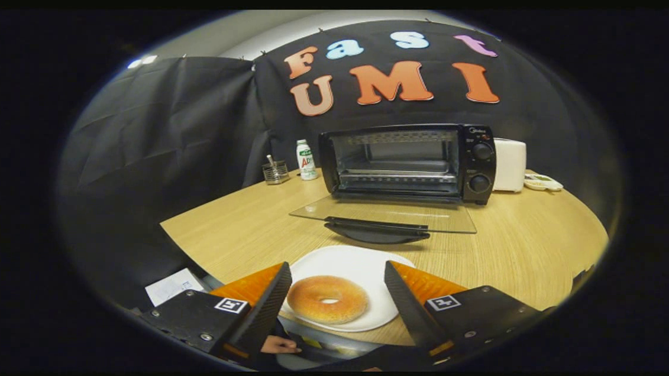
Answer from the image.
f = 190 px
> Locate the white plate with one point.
<362, 268>
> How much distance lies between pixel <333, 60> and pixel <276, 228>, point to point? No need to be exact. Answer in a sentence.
distance from pixel <333, 60> to pixel <276, 228> is roughly 101 cm
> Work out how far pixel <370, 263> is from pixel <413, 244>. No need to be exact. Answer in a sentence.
The distance of pixel <370, 263> from pixel <413, 244> is about 8 cm.
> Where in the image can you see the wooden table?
<238, 232>
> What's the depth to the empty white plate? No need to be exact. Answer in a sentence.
I can't see the empty white plate here.
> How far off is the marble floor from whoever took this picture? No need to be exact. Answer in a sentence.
I'd need a view that shows the marble floor, and this one doesn't.
